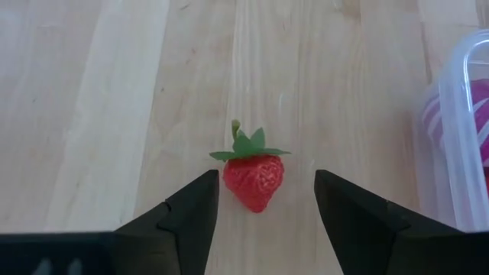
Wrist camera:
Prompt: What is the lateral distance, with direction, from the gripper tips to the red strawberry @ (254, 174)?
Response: left: 0.006 metres

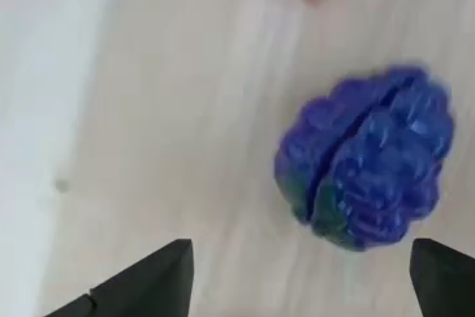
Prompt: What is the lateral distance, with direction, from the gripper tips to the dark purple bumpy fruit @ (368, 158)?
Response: right: 0.018 metres

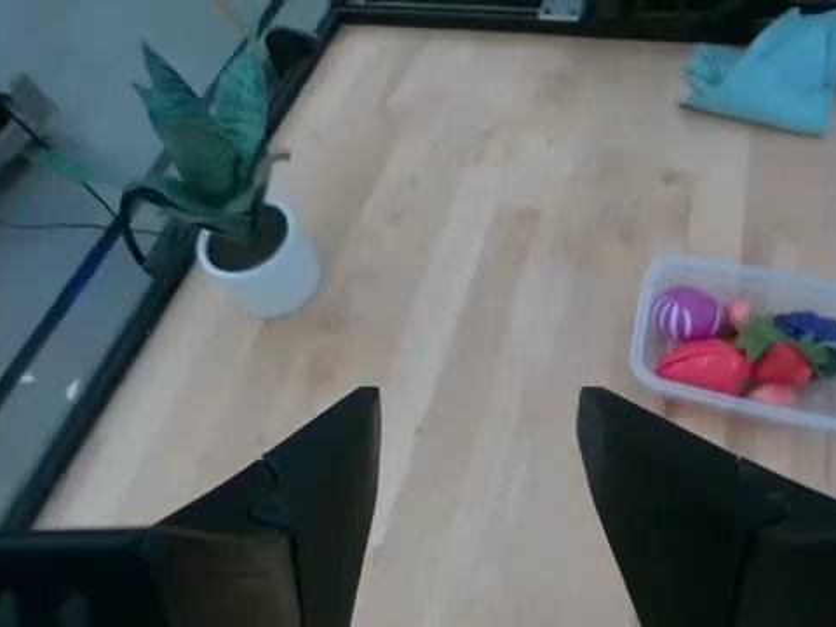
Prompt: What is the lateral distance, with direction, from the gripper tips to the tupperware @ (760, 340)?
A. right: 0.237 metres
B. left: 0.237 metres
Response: A.

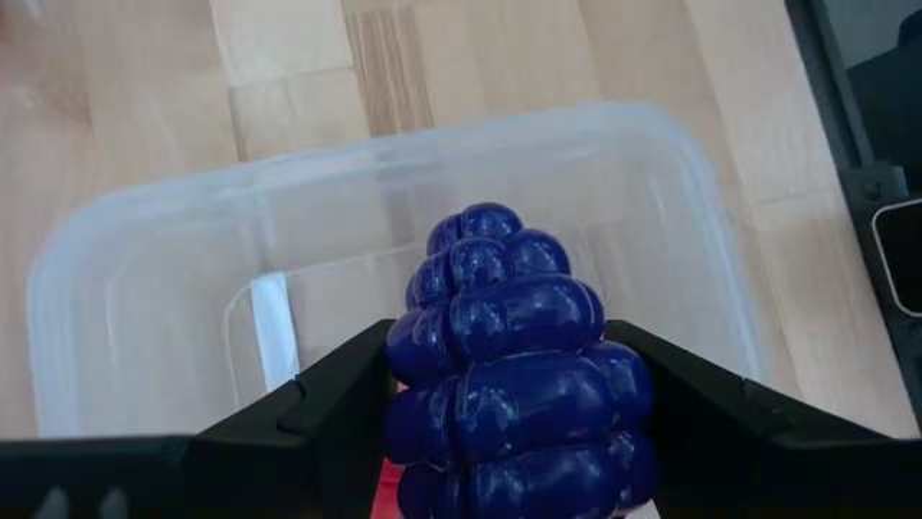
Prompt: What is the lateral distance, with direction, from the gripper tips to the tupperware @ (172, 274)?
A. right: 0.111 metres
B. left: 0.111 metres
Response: B.

